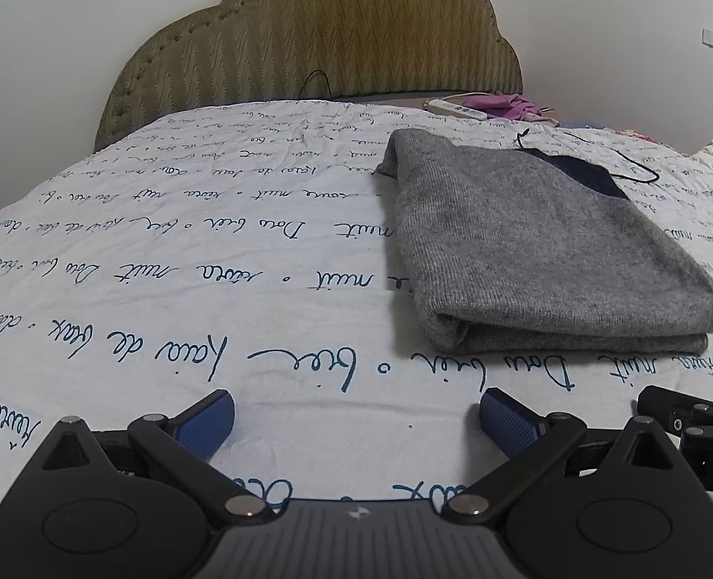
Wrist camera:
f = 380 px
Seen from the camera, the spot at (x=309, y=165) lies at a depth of 394 mm.
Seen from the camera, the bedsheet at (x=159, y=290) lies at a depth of 208 mm.
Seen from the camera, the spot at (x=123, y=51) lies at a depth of 689 mm.
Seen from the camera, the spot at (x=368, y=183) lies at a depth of 348 mm.
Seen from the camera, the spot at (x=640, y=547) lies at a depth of 36 mm.
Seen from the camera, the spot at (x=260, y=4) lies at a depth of 821 mm.
